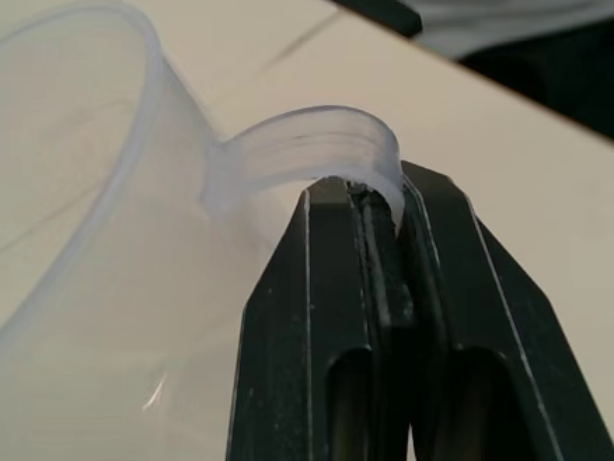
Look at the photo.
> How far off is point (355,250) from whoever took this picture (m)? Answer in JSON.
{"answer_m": 0.066}
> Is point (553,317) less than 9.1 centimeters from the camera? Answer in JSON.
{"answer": true}
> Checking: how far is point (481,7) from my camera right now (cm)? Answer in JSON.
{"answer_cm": 53.3}
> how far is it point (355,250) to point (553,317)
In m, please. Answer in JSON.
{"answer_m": 0.023}
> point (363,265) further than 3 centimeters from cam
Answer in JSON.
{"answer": true}
